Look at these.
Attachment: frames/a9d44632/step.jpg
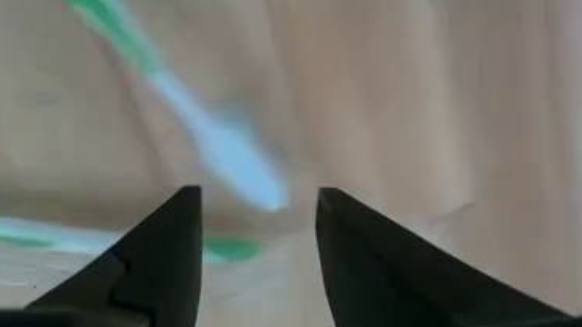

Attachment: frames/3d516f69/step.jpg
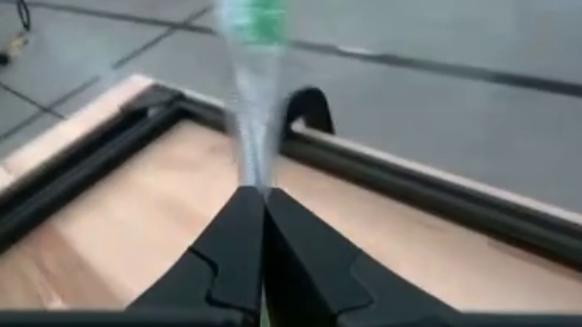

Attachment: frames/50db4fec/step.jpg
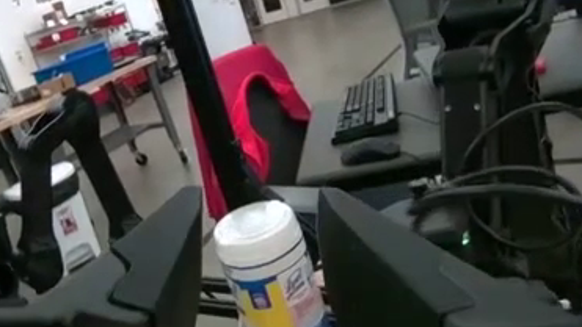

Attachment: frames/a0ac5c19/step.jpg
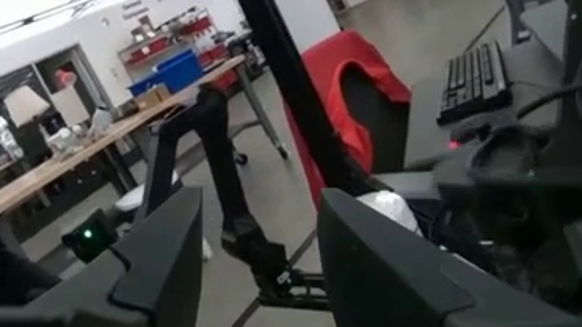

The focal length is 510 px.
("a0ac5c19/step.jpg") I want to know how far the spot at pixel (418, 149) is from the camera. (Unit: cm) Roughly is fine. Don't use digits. One hundred twelve centimetres
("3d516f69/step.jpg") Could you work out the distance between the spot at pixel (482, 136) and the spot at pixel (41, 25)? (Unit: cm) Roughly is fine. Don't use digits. Three hundred fifty-six centimetres
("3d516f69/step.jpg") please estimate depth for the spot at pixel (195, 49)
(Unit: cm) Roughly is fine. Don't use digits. Two hundred eighty-four centimetres
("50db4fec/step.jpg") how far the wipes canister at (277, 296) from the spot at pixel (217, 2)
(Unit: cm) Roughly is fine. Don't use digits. Four hundred eighteen centimetres
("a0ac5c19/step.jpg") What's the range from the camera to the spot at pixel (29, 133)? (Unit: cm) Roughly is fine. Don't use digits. Two hundred ninety-nine centimetres
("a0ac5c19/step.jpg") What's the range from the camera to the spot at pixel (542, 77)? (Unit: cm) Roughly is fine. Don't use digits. One hundred seventeen centimetres
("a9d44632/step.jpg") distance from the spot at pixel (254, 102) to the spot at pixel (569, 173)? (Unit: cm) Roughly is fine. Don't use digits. Eleven centimetres
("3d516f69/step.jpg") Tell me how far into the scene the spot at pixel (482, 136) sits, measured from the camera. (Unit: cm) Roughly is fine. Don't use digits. One hundred eighty-two centimetres
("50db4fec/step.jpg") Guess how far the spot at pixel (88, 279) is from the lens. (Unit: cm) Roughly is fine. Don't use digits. Seven centimetres
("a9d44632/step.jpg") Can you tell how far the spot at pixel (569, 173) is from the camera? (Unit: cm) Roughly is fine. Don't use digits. Eighteen centimetres
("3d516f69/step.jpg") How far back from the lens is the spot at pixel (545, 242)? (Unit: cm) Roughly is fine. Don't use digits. Thirty-five centimetres
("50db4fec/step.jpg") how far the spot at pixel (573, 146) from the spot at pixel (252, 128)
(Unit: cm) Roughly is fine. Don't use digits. Two hundred seven centimetres
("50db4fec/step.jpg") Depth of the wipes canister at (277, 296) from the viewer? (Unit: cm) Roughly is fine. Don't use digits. Sixty-two centimetres
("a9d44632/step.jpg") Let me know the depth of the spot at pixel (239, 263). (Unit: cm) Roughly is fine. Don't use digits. Seventeen centimetres
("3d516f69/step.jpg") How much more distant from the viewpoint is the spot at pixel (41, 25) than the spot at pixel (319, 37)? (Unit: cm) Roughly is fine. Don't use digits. One hundred twenty-five centimetres
